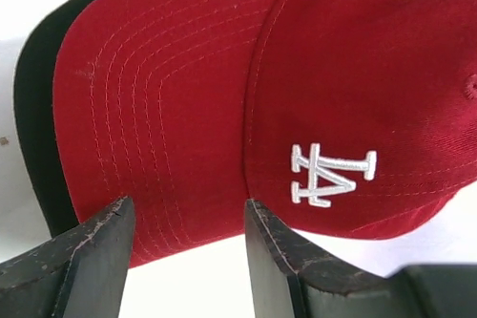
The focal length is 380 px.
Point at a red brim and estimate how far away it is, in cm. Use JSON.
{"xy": [153, 68], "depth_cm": 15.6}
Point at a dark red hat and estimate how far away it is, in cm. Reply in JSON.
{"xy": [318, 75], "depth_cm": 15.4}
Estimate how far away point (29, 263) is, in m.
0.083
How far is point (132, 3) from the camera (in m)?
0.154
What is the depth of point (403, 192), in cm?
15.6
